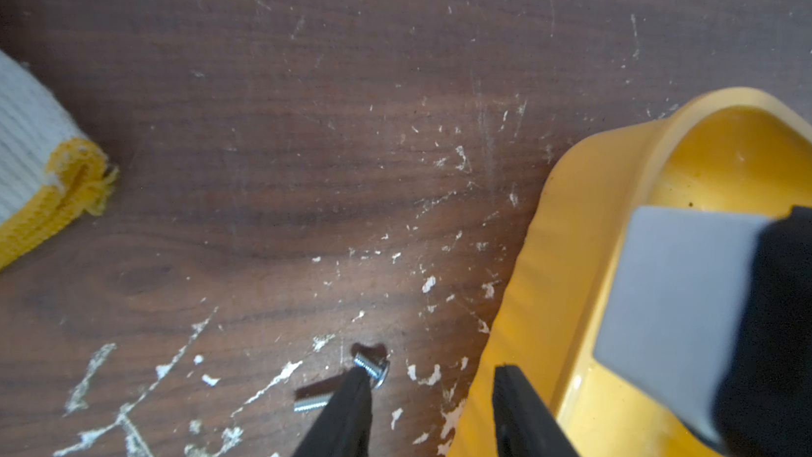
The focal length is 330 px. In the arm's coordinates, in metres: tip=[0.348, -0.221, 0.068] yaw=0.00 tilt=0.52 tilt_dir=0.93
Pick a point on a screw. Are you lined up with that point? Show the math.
Screw: pixel (380, 374)
Going straight down, the gripper lands at: (387, 308)
Offset right in the image ≈ -0.005 m
Offset up in the image ≈ -0.025 m
Image right, in the arm's axes = (cos(yaw), sin(yaw)) = (cos(0.00), sin(0.00)) = (1.000, 0.000)
Image up, in the arm's axes = (-sin(yaw), cos(yaw)) = (0.000, 1.000)
Move = offset right × image right + offset up × image up = -0.005 × (1.000, 0.000) + (-0.025) × (0.000, 1.000) = (-0.005, -0.025) m
New position = tip + move = (0.348, -0.221) + (-0.005, -0.025) = (0.343, -0.246) m
Distance to move = √((-0.005)² + (-0.025)²) = 0.025 m
Lined up (within 0.02 m)? 0.025 ≥ 0.02, so no
